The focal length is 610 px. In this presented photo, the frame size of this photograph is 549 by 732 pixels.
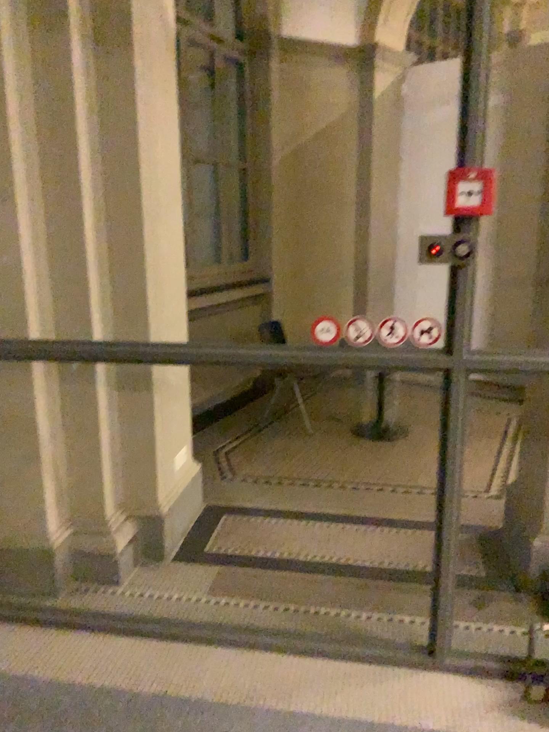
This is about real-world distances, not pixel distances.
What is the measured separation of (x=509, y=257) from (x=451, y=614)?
1496mm

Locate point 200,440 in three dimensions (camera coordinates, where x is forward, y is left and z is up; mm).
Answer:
(4586, 553, -623)

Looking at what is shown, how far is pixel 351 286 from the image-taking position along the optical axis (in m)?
1.98

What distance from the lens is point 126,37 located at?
8.22 ft

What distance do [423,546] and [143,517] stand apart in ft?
4.44

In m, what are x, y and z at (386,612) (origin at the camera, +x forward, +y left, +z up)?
(2.54, -0.47, -1.06)

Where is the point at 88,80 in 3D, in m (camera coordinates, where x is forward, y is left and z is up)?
(2.52, 0.77, 1.15)

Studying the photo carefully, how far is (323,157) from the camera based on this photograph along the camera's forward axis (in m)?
1.97

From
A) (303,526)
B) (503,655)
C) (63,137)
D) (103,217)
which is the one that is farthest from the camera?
(303,526)

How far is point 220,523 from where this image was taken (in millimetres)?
3311

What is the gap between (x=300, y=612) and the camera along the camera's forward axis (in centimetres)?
254

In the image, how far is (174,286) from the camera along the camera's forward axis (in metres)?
2.88

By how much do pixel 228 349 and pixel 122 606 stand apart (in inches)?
48.1

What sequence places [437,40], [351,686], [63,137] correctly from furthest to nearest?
[63,137]
[351,686]
[437,40]

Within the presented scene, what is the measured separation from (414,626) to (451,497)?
2.22 feet

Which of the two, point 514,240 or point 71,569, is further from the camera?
point 71,569

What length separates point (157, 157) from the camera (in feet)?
8.93

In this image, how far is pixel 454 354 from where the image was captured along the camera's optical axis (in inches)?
76.0

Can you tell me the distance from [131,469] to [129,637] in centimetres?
77

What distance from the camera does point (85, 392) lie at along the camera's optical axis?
2736 mm

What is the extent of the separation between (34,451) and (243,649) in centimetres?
120

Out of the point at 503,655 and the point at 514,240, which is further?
the point at 503,655

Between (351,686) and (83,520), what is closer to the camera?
(351,686)
